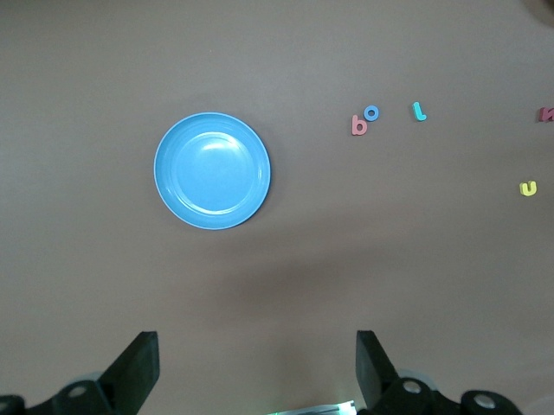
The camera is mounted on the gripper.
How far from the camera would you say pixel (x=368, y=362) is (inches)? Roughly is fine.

5 inches.

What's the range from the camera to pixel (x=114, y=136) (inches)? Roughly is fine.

23 inches.

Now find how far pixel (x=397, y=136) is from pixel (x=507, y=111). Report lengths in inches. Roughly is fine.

7 inches.

